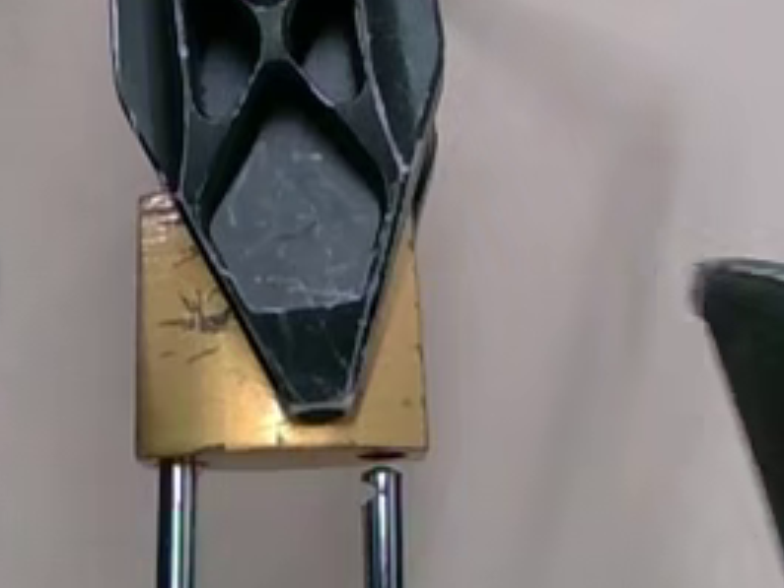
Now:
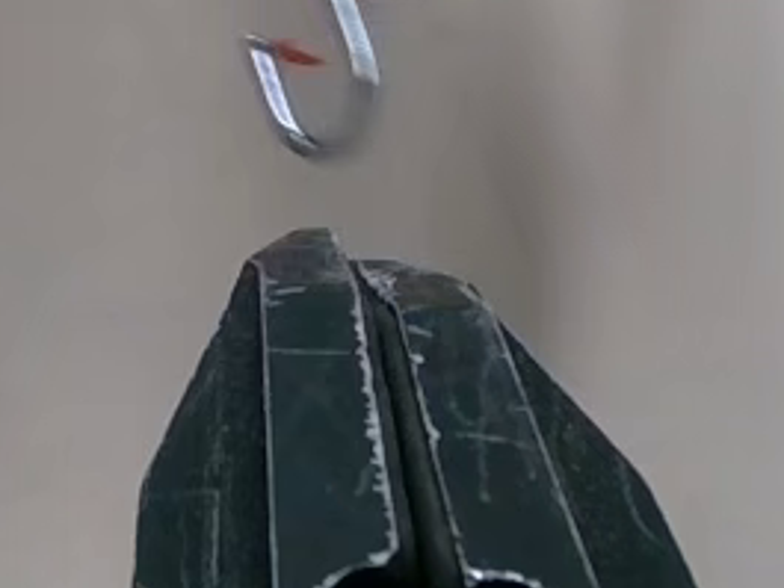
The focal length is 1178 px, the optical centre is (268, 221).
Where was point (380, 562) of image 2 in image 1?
on the gripper
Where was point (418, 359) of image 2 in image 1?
on the gripper
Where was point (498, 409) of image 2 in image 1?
on the gripper
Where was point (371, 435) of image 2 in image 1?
on the gripper
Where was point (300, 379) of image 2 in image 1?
on the gripper
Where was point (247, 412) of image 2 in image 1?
on the gripper
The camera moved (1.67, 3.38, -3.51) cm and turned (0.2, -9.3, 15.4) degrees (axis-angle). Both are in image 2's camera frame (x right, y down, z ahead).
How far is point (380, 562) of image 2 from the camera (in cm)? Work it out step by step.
In image 1: it moves with the camera, so can't triangulate
Estimated depth: about 6.1 cm
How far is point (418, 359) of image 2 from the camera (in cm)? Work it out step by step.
In image 1: it moves with the camera, so can't triangulate
Estimated depth: about 7.4 cm
